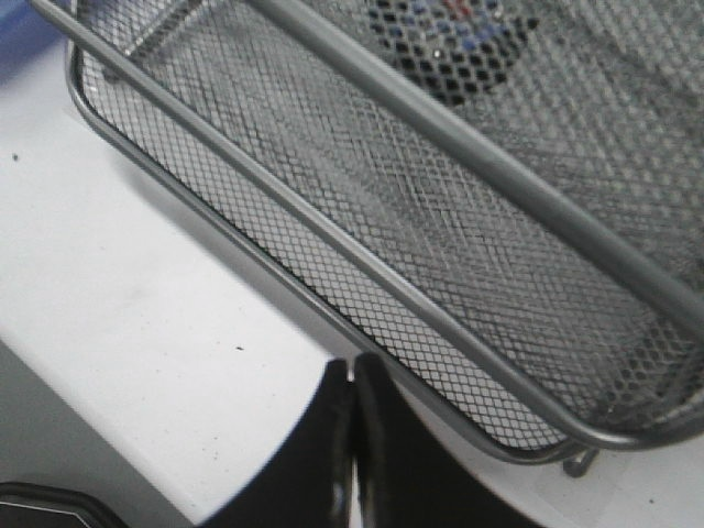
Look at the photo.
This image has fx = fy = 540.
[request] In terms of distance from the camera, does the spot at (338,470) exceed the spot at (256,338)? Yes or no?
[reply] no
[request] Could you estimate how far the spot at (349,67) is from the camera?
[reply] 10.3 cm
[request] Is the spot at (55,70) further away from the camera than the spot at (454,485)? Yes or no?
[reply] yes
